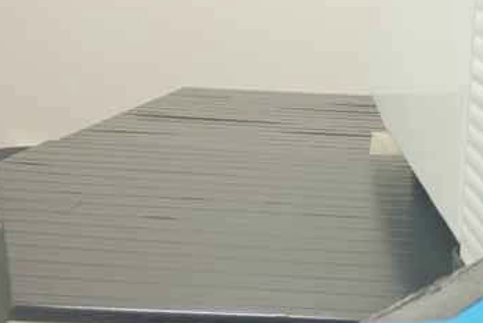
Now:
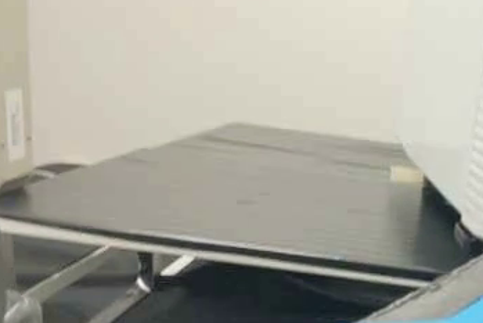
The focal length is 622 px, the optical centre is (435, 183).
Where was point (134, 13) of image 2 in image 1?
out of view
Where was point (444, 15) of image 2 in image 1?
out of view
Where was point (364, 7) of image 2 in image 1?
out of view
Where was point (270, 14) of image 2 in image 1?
out of view
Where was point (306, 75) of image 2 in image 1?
[264, 23]
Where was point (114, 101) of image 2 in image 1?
[45, 76]
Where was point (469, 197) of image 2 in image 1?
[469, 224]
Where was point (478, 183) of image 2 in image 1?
[482, 208]
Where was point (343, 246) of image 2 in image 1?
[292, 286]
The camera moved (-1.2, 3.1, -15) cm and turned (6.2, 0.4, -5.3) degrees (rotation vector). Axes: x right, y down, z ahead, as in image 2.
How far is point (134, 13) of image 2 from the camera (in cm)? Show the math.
In image 1: out of view, so can't triangulate
Estimated depth ≈ 103.9 cm
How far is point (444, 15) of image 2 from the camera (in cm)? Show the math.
In image 1: out of view, so can't triangulate
Estimated depth ≈ 49.2 cm
